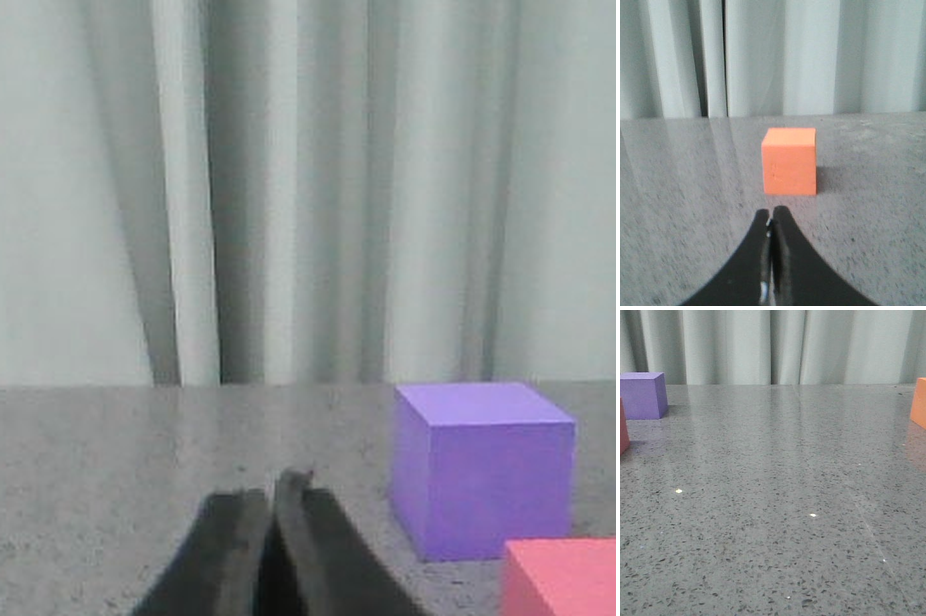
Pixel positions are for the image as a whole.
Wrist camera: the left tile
Would the purple cube seen at column 481, row 465 make it through a 4.1 centimetres-wide passage? Reply YES or NO.
NO
Tell me how far into the scene the purple cube seen at column 481, row 465 sits, measured from the camera.
40.2 centimetres
